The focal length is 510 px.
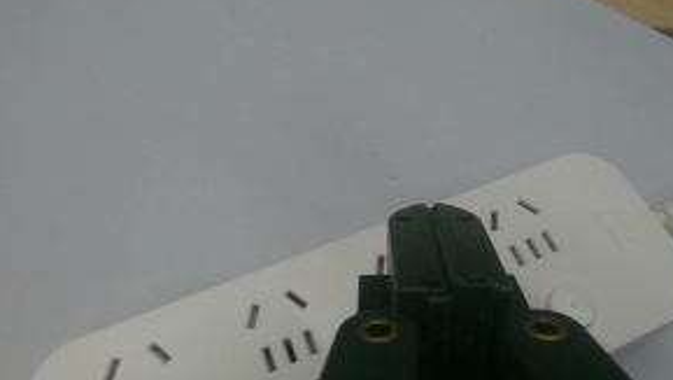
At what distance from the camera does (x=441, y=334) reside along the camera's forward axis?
0.243ft

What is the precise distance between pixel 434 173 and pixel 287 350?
10.3 cm

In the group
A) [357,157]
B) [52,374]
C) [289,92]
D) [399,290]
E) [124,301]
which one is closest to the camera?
[399,290]

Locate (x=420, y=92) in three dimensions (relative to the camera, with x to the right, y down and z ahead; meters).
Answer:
(0.040, -0.046, 0.240)

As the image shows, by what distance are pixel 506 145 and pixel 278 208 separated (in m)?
0.104

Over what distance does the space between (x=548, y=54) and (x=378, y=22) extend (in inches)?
3.47

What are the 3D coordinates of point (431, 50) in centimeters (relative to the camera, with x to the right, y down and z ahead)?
(4.8, -7.0, 25.4)

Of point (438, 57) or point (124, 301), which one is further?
point (438, 57)

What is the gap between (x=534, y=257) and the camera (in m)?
0.159

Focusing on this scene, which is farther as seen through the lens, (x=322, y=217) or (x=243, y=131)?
(x=243, y=131)

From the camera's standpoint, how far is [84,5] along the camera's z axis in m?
0.278

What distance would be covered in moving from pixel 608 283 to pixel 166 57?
219mm

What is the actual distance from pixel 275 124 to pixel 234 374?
0.120 meters

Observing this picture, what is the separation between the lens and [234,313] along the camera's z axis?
153 mm

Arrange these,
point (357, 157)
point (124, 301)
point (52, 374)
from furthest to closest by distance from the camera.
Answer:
point (357, 157)
point (124, 301)
point (52, 374)

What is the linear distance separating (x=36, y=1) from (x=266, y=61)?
0.432 feet

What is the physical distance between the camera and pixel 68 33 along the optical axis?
0.267m

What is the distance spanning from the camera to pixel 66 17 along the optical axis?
0.896 feet

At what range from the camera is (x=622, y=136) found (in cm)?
22.3

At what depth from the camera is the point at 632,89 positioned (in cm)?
23.7

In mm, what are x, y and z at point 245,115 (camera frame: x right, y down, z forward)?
(-40, -33, 235)

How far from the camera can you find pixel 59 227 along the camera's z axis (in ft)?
0.680

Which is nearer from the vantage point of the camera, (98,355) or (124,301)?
(98,355)
